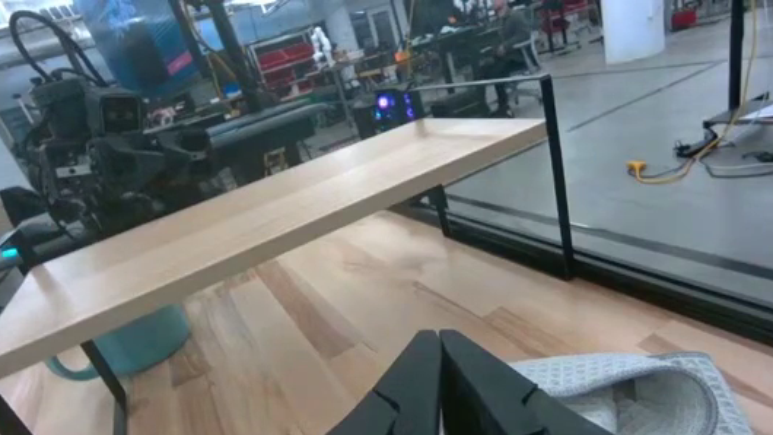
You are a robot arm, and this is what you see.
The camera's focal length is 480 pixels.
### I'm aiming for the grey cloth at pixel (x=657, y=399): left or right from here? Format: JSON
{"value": "right"}

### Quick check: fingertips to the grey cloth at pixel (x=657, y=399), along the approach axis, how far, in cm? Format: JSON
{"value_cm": 11.6}

